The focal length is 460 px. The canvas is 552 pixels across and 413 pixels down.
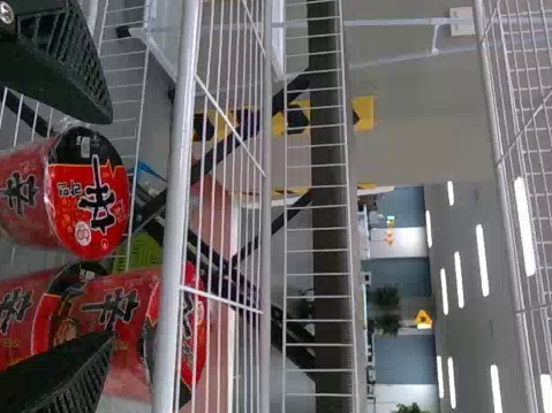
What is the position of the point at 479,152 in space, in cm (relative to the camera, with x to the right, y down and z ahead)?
(86.1, -22.9, 189.8)

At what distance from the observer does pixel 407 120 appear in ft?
5.48

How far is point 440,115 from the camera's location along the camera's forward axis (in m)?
1.65

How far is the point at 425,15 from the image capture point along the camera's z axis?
1.73 metres

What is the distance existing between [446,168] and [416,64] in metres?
0.58

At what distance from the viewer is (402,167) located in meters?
2.06

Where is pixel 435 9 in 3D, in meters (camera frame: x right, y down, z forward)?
(0.604, -0.749, 1.727)

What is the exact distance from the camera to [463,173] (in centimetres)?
210.4

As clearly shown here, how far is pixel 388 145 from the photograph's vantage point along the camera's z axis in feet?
6.13

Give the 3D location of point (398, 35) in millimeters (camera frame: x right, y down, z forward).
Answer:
(465, -654, 1736)

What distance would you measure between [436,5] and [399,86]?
1.214 feet

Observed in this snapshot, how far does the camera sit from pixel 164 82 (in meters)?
1.78

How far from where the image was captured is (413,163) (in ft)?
6.67

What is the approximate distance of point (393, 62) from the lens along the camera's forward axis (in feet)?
5.58
